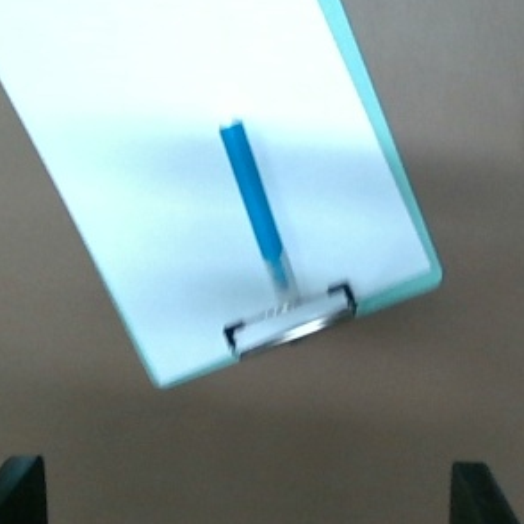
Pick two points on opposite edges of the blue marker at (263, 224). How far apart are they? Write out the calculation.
True size ≈ 13.0 cm
Opposite edges: (230, 124), (289, 302)
Size in pixels = sqrt((289 - 230)^2 + (302 - 124)^2) = 188 px
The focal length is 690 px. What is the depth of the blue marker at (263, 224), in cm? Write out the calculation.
Depth = focal length * true size / size in pixels = 690 * 13.0 / 188 = 47.7 cm
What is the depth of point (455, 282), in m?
0.48
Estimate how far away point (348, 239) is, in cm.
47.4
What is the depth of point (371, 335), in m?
0.49
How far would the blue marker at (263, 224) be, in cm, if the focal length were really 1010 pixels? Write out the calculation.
Depth = focal length * true size / size in pixels = 1010 * 13.0 / 188 = 69.8 cm
